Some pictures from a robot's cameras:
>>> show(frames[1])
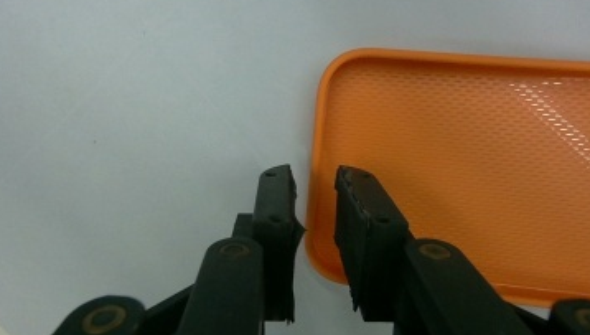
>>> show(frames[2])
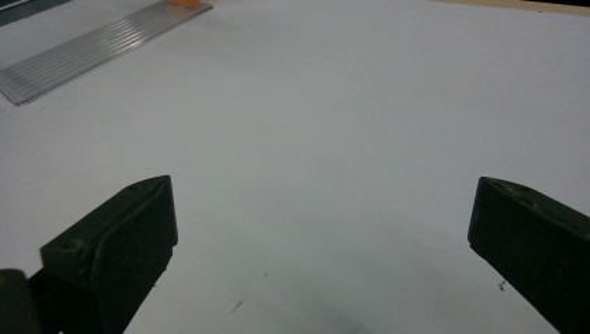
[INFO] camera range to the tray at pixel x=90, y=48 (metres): 0.344
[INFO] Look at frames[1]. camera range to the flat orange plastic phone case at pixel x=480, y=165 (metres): 0.119
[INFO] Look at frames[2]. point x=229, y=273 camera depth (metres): 0.152
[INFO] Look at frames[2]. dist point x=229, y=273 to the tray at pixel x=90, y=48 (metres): 0.337
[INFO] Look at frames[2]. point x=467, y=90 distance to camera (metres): 0.233
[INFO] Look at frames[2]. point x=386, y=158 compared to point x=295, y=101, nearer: point x=386, y=158
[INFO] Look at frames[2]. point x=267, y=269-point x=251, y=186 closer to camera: point x=267, y=269
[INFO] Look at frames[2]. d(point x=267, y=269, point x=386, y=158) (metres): 0.102
